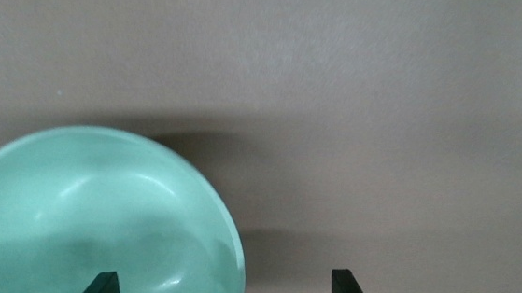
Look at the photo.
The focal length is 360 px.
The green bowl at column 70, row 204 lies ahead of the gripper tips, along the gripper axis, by four centimetres.
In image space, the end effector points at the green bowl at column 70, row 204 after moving up.
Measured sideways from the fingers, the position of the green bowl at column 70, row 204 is nine centimetres left.
